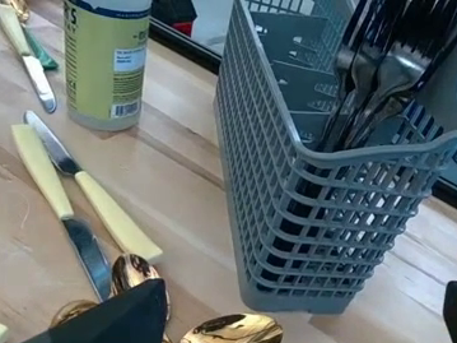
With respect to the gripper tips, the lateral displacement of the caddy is 2.0cm to the right.
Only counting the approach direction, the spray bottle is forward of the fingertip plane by 27.8cm.
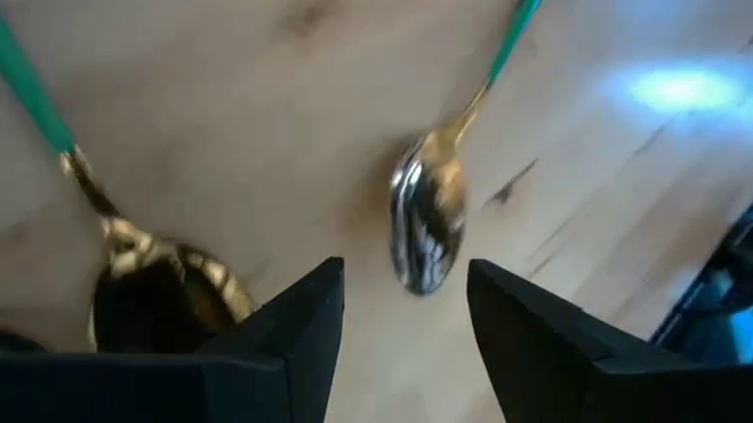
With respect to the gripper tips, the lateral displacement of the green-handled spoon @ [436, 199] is 1.7cm to the right.
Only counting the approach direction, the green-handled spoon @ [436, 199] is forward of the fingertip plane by 3.8cm.
